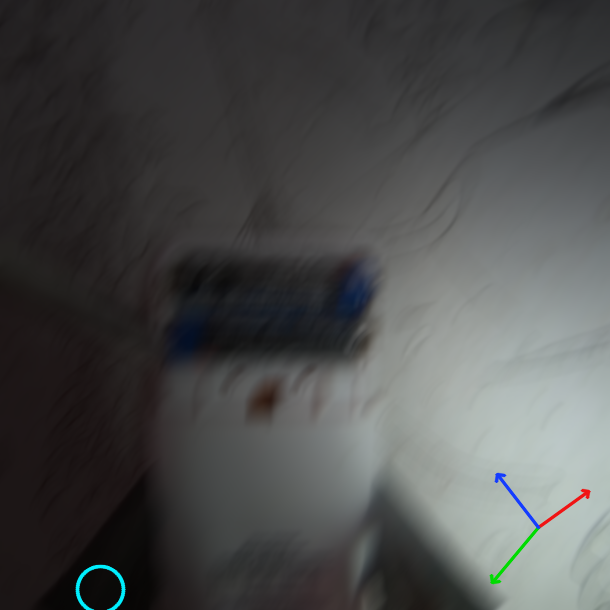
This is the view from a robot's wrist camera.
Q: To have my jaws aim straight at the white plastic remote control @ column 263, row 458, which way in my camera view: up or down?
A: Seen from the hand camera, aiming at the white plastic remote control @ column 263, row 458 calls for a shift up.
